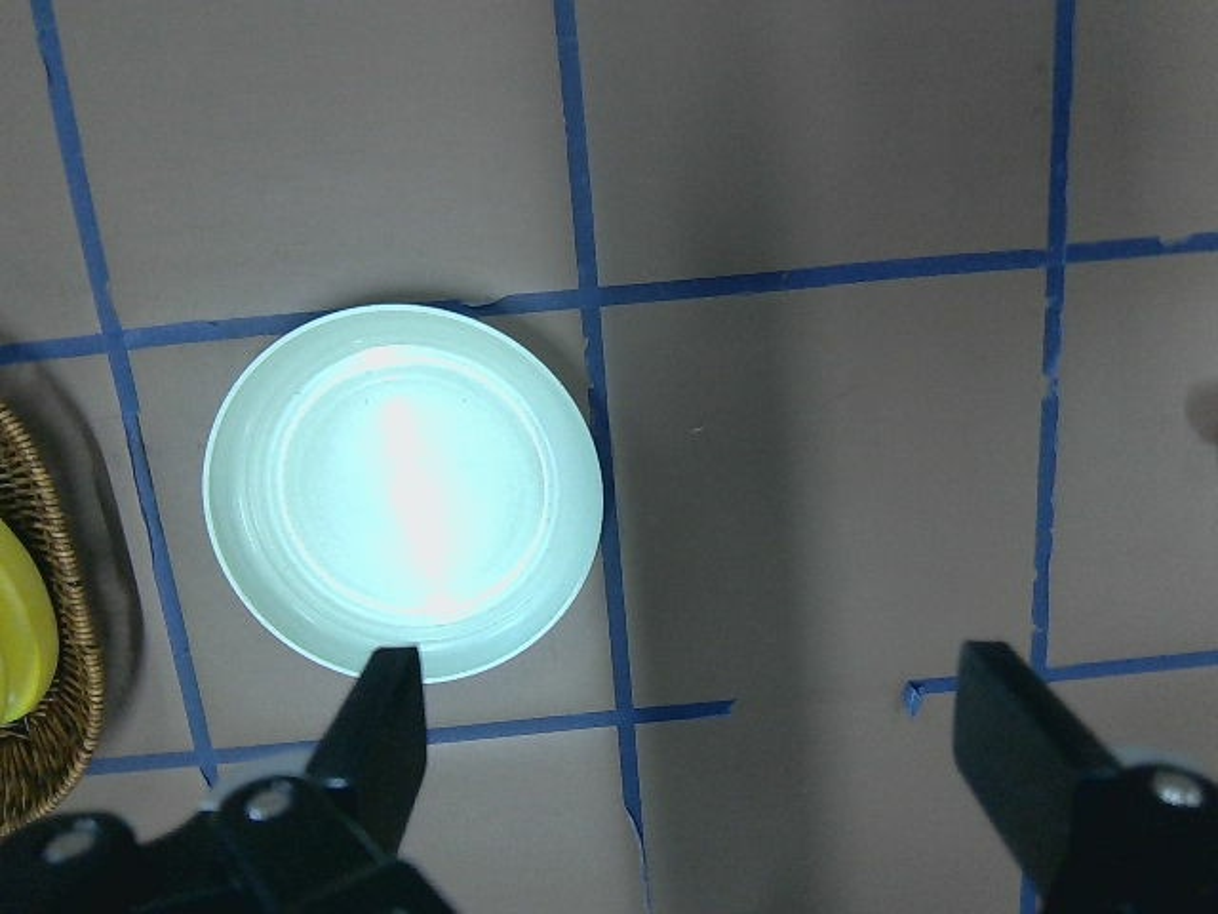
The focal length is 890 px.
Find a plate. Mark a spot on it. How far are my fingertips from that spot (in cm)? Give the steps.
Where the fingertips would meet: at (688, 670), depth ≈ 15.9 cm
Plate: at (404, 494), depth ≈ 46.2 cm
Forward = object depth - fingertip depth = 46.2 - 15.9 = 30.3 cm
Right of the fingertips ≈ -12.5 cm
Down from the fingertips ≈ -1.8 cm
Distance = √(forward² + right² + down²) = √(30.3² + (-12.5)² + (-1.8)²) = 32.8 cm
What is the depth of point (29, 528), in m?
0.45
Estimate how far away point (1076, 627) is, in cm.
50.7
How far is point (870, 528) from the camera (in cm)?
48.6
